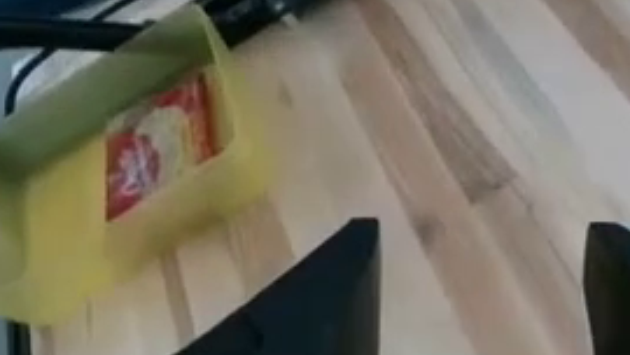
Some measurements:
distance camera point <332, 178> The depth is 23 inches.
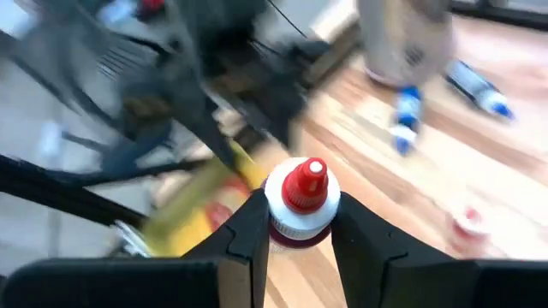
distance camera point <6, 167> The depth is 14 inches.
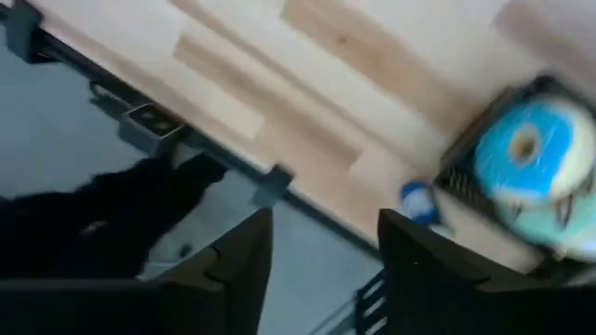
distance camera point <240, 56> The depth is 11 inches.
